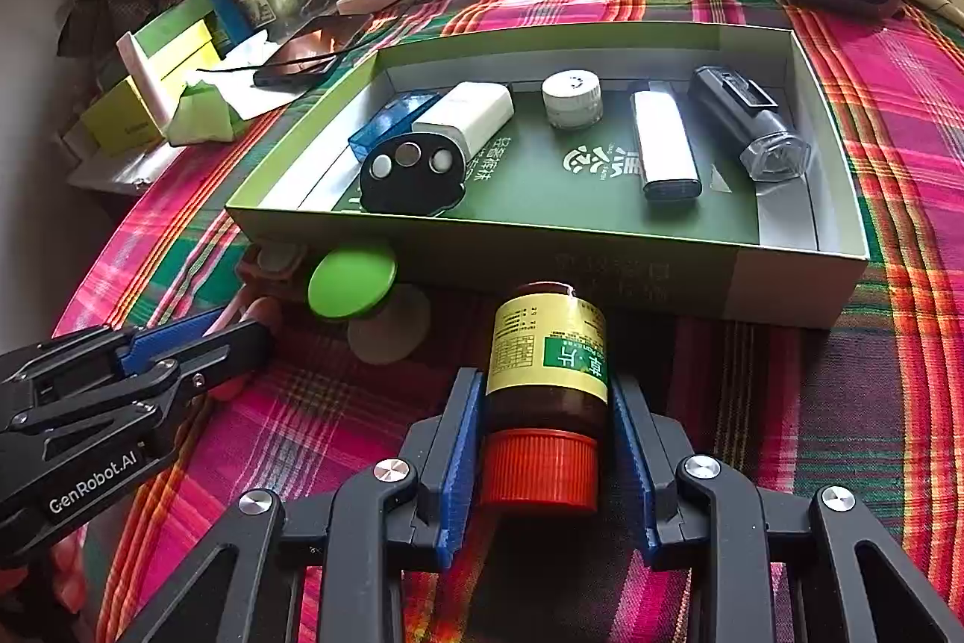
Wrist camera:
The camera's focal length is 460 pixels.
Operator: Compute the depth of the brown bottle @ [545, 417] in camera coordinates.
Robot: 99 mm
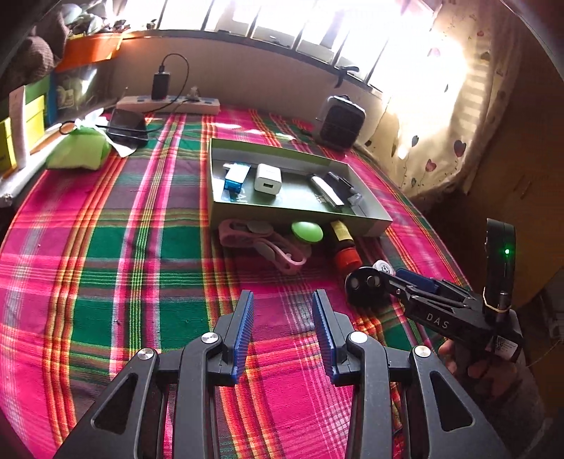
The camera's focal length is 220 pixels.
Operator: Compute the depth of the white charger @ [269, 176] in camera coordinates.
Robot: 265 mm
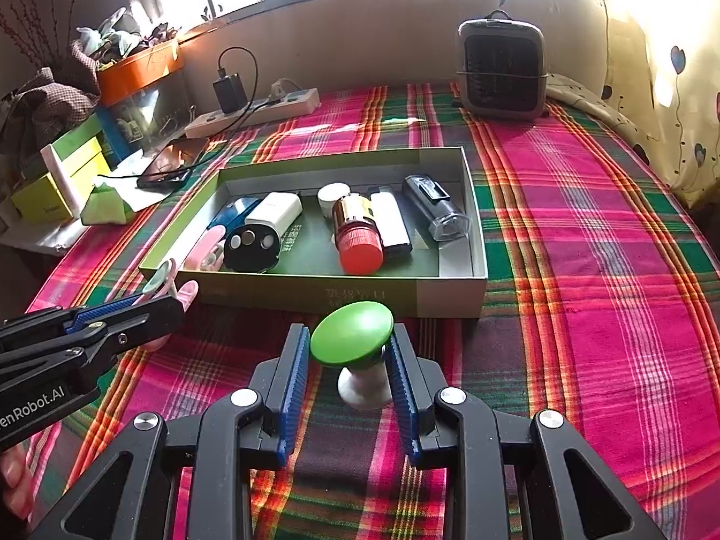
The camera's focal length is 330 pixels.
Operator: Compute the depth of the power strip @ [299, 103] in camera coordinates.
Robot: 487 mm
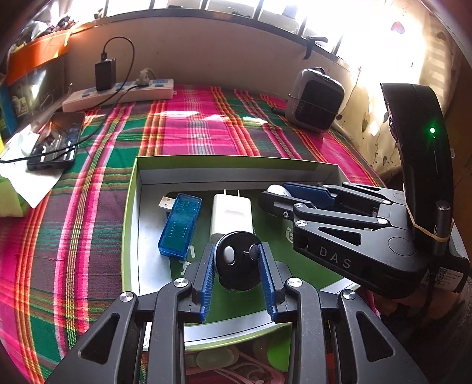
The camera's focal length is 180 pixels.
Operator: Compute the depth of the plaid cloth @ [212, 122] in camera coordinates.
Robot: 274 mm
